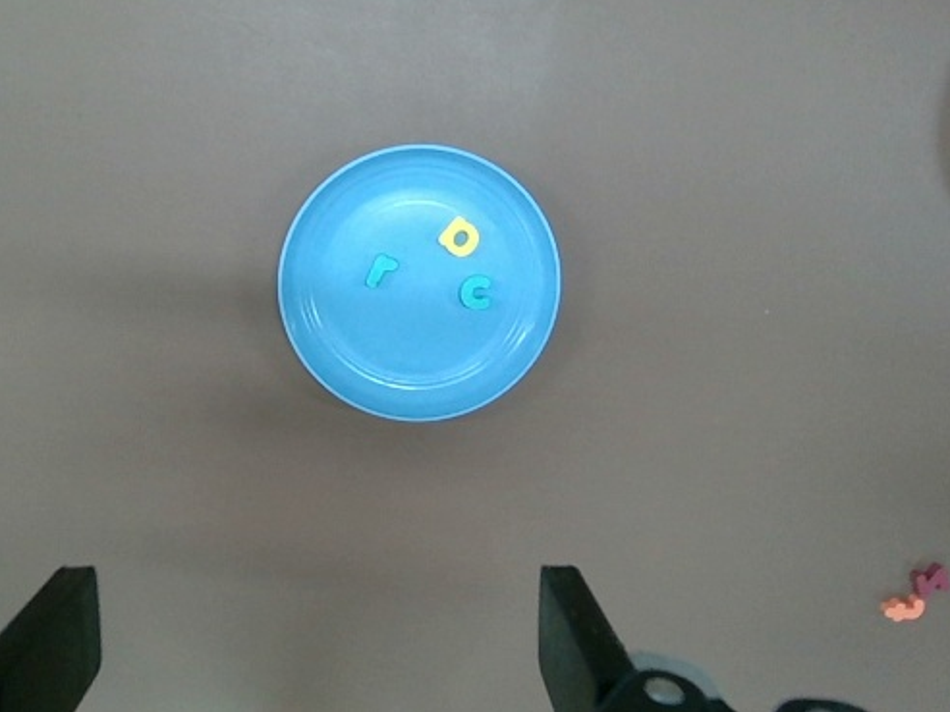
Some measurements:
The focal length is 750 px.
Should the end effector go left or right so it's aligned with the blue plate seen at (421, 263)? right
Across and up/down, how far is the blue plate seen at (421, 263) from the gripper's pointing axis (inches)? right: 1.9; up: 2.2
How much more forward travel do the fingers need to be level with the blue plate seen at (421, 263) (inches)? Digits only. 15.0
